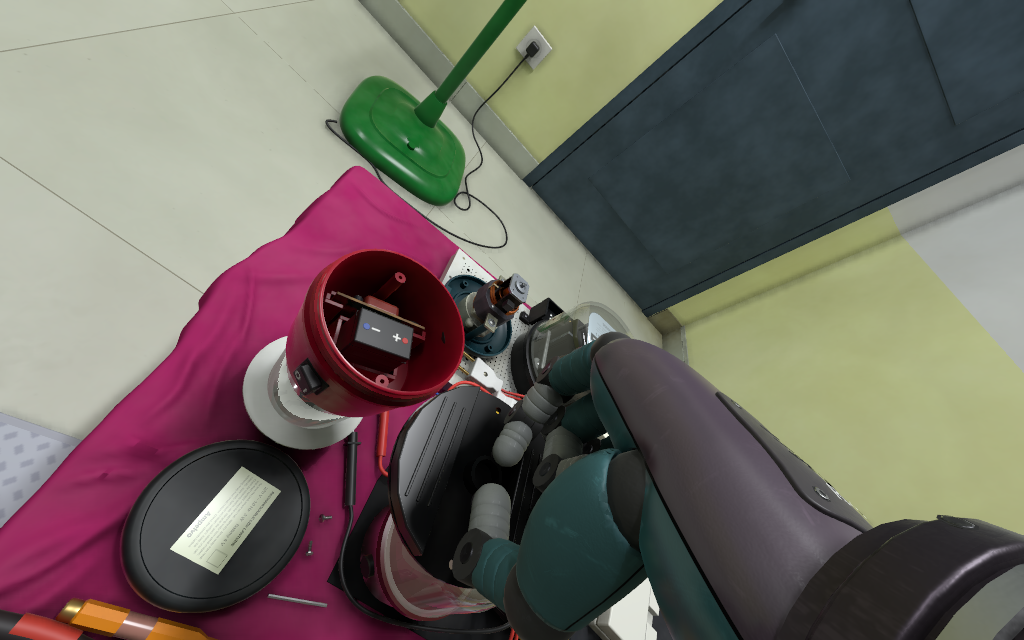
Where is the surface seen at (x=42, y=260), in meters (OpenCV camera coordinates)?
(-0.609, -0.077, 0.518)

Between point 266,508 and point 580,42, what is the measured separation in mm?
1422

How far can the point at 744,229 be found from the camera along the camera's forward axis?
1487mm

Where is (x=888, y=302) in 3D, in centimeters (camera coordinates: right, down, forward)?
(118.7, -5.5, 126.0)

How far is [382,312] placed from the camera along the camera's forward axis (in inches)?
9.56

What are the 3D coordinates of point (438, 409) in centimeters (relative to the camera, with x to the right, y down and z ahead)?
(-3.2, 3.9, 17.2)

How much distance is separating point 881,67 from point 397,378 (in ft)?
5.13

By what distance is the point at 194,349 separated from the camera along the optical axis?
0.921 ft

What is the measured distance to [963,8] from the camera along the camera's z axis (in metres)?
0.99

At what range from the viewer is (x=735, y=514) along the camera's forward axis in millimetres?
70

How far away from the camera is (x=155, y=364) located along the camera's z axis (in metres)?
0.55

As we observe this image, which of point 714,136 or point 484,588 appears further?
point 714,136

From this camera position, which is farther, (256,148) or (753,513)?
(256,148)

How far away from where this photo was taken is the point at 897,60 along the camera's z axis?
3.564 feet

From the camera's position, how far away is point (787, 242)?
1484mm

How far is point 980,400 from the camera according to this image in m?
0.96

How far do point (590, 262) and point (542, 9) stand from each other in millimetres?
879

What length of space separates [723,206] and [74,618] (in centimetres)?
168.7

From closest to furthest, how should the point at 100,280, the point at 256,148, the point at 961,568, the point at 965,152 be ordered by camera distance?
the point at 961,568 → the point at 100,280 → the point at 256,148 → the point at 965,152

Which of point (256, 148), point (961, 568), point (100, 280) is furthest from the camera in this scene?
point (256, 148)

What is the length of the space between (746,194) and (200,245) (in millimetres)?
1563

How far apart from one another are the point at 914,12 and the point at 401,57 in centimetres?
142.6

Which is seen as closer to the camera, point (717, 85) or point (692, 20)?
point (692, 20)
